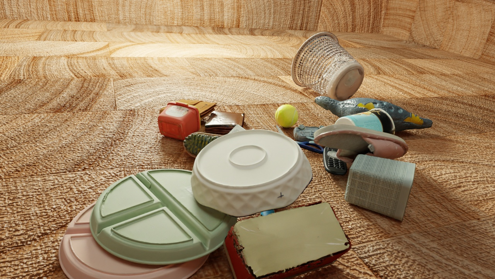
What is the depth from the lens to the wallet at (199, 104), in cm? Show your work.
Edge pixels: (159, 112), (216, 103)
Real size parallel to the image plane: about 16.5 cm
Size in the image = sqrt((216 - 159)^2 + (112 - 103)^2) = 58 px
Focal length: about 350 px
Distance from the camera = focal length * real size / size in the image = 350 * 16.5 / 58 = 99.6 cm
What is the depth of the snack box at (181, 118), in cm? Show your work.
Edge pixels: (157, 120), (200, 120)
Real size parallel to the image plane: about 10.8 cm
Size in the image = 200 - 157 = 43 px
Distance from the camera = focal length * real size / size in the image = 350 * 10.8 / 43 = 87.9 cm
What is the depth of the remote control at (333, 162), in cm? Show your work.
Edge pixels: (334, 148), (334, 174)
Real size parallel to the image plane: about 6.0 cm
Size in the image = 174 - 148 = 26 px
Distance from the camera = focal length * real size / size in the image = 350 * 6.0 / 26 = 80.8 cm
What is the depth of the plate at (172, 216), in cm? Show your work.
Edge pixels: (90, 218), (236, 218)
Real size parallel to the image plane: about 23.5 cm
Size in the image = 236 - 90 = 146 px
Distance from the camera = focal length * real size / size in the image = 350 * 23.5 / 146 = 56.3 cm
